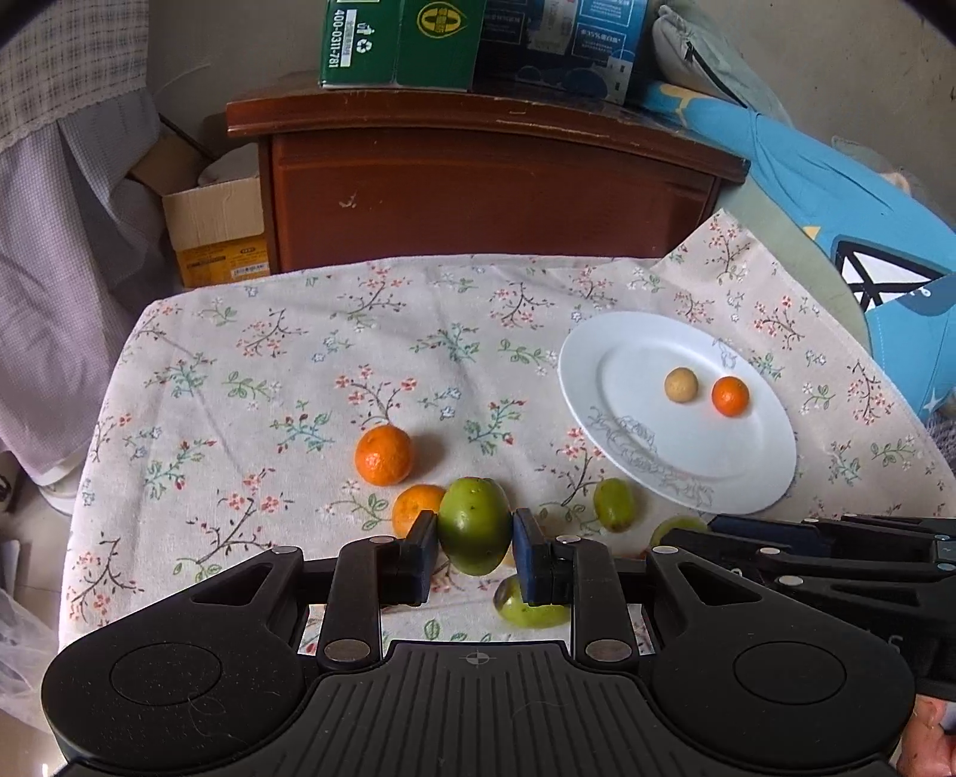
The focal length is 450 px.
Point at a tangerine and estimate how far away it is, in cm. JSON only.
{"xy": [383, 452], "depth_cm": 22.9}
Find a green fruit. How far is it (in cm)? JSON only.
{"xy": [472, 511], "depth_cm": 14.6}
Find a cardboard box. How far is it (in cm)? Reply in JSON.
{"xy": [373, 41], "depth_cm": 23.1}
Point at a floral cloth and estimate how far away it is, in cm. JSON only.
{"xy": [240, 403], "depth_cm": 26.8}
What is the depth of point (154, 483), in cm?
21.5
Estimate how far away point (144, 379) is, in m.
0.26
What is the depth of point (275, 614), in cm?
7.1
